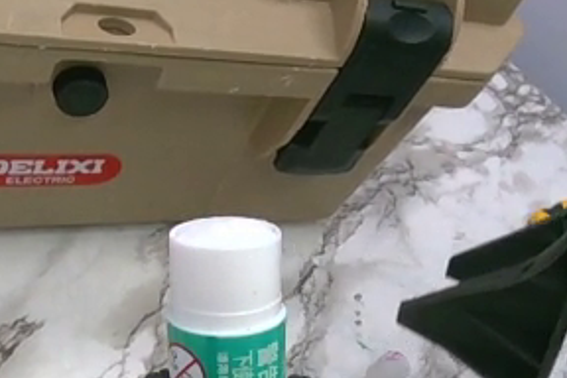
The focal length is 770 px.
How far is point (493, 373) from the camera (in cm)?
36.1
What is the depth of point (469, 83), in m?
0.384
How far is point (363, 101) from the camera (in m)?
0.366
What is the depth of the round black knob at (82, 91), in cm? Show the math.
Actual size ~ 2.3 cm
Edges: (54, 91), (109, 91)
Size in pixels = 109 - 54 = 55 px
Depth = focal length * actual size / size in pixels = 770 * 2.3 / 55 = 32.2 cm
